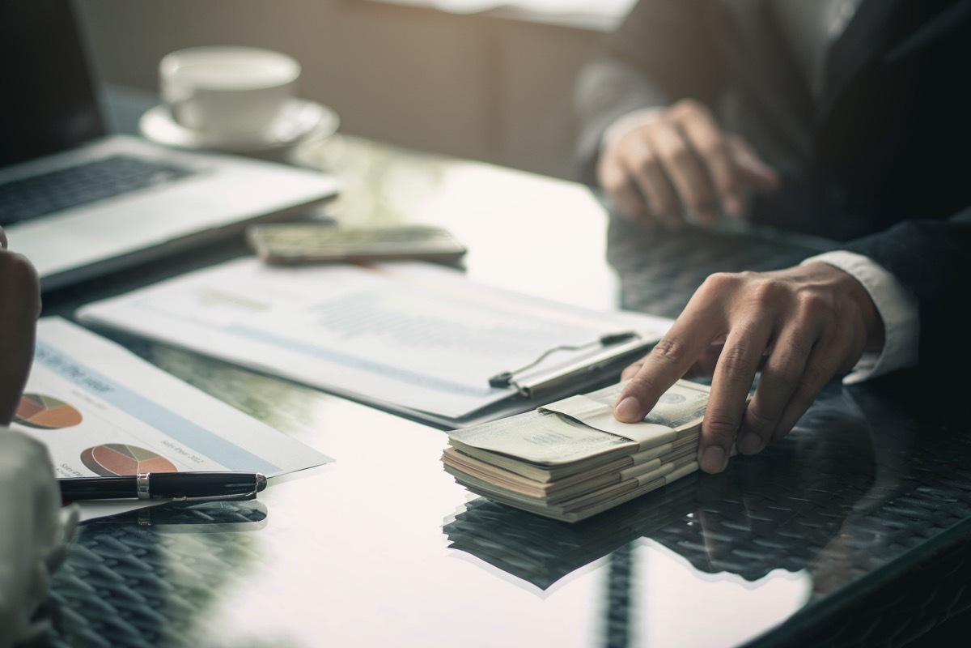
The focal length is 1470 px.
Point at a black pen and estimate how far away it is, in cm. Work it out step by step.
Location: (166, 486)
Edges: (61, 488), (265, 483)
Size in pixels = sqrt((265 - 61)^2 + (488 - 483)^2) = 204 px
Real size: about 9.2 cm
Distance from the camera = focal length * real size / size in pixels = 1470 * 9.2 / 204 = 66.3 cm
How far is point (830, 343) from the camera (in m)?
0.749
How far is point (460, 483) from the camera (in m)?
0.682
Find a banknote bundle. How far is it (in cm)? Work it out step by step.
Location: (579, 452)
Edges: (450, 473), (700, 430)
Size in pixels = sqrt((700 - 450)^2 + (473 - 430)^2) = 254 px
Real size: about 11.5 cm
Distance from the camera = focal length * real size / size in pixels = 1470 * 11.5 / 254 = 66.6 cm
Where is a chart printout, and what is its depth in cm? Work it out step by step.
Location: (136, 417)
Edges: (28, 381), (328, 461)
Size in pixels = sqrt((328 - 28)^2 + (461 - 381)^2) = 310 px
Real size: about 15.4 cm
Distance from the camera = focal length * real size / size in pixels = 1470 * 15.4 / 310 = 73.0 cm
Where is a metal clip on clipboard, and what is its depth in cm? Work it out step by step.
Location: (574, 367)
Edges: (492, 386), (650, 342)
Size in pixels = sqrt((650 - 492)^2 + (386 - 342)^2) = 164 px
Real size: about 8.6 cm
Distance from the camera = focal length * real size / size in pixels = 1470 * 8.6 / 164 = 77.1 cm
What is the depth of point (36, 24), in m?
1.164
